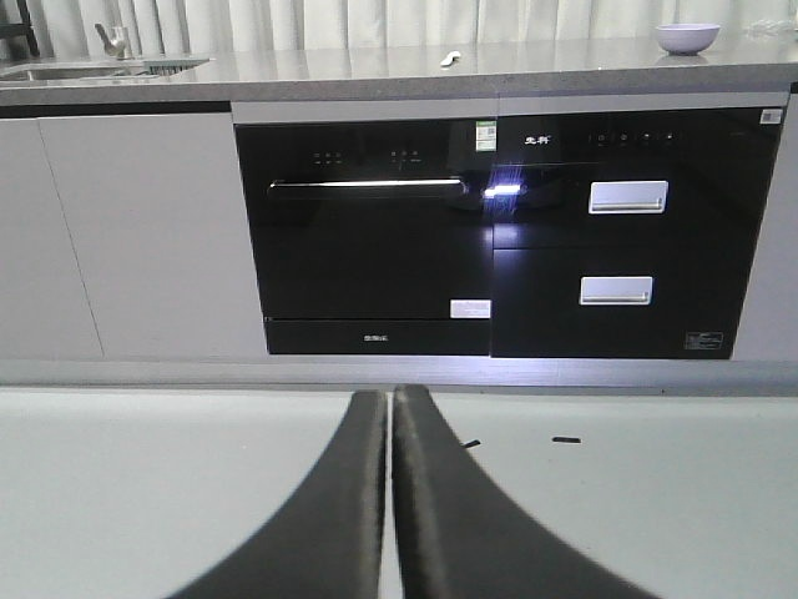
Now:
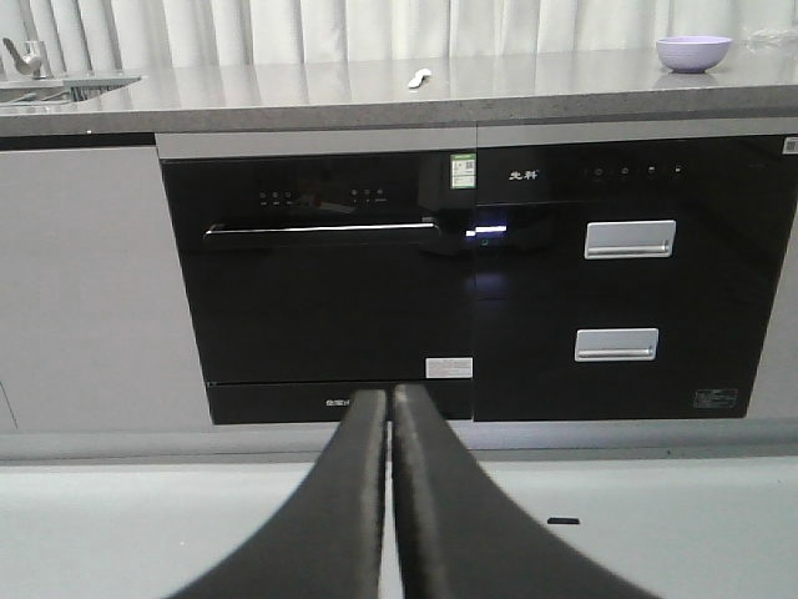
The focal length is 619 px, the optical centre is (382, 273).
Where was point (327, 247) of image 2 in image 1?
[369, 201]
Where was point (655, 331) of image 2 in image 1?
[650, 279]
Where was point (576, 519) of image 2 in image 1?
[577, 439]
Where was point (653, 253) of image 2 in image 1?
[649, 210]
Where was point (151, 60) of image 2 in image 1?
[215, 46]
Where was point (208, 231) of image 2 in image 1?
[272, 185]
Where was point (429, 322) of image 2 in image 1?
[454, 268]
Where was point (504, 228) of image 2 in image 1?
[519, 187]
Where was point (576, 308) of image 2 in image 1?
[582, 258]
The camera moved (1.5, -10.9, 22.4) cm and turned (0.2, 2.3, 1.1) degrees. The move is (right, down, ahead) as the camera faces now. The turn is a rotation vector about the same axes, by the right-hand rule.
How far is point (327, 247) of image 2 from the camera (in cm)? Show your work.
In image 1: (369, 201)
Lens distortion: small
Corrected for the turn = (369, 201) rotated by (-0.2, -2.3, -1.1) degrees = (343, 204)
Disparity in y = 204 - 247 = -43 px
Pixels from centre = 204 - 273 = -69 px
Depth = (focal length · move down - pixels from centre · move ahead) / disparity = (619 · (-10.9) - (-69) · 22.4) / (-43) = (-6747.1 - (-1545.6)) / (-43) = -5201.5 / (-43) = 121.0 cm
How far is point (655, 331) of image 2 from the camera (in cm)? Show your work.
In image 1: (650, 279)
Lens distortion: small
Corrected for the turn = (650, 279) rotated by (-0.2, -2.3, -1.1) degrees = (621, 276)
Disparity in y = 276 - 331 = -55 px
Pixels from centre = 276 - 273 = 3 px
Depth = (focal length · move down - pixels from centre · move ahead) / disparity = (619 · (-10.9) - 3 · 22.4) / (-55) = (-6747.1 - 67.2) / (-55) = -6814.3 / (-55) = 123.9 cm
